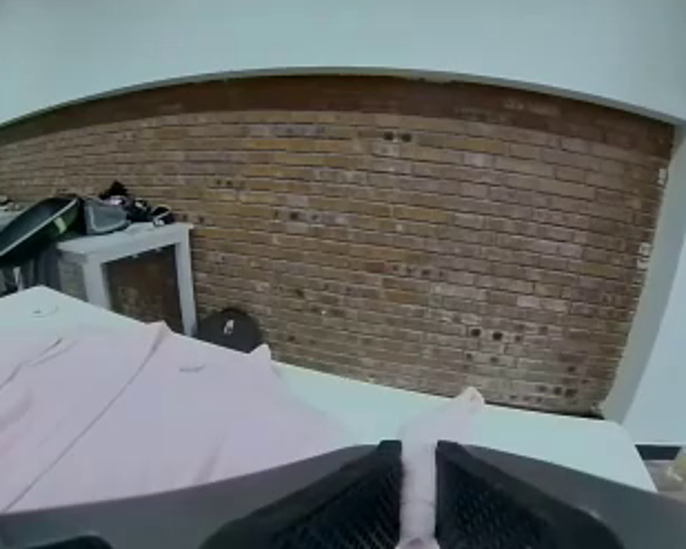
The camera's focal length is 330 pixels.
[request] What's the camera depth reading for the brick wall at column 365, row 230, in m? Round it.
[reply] 1.4
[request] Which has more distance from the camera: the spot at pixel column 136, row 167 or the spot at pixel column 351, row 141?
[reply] spot at pixel column 136, row 167
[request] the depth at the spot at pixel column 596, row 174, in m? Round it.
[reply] 1.0
